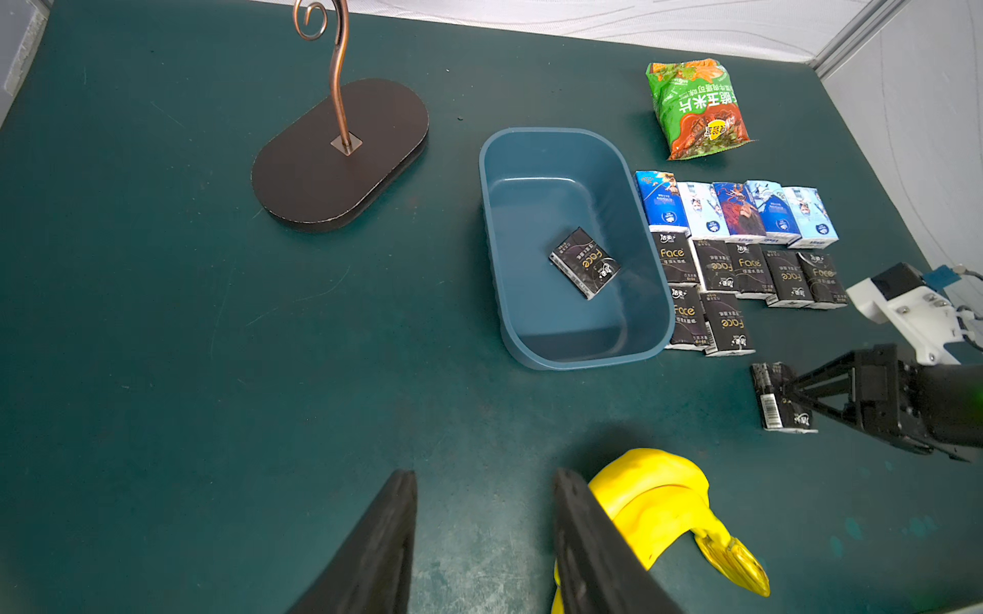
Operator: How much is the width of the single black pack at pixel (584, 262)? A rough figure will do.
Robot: approx. 0.06 metres
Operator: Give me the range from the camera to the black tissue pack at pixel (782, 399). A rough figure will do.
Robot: approx. 0.35 metres
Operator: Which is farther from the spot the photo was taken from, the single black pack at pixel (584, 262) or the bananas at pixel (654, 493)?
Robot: the single black pack
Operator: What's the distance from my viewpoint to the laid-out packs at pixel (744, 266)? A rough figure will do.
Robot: approx. 0.39 metres
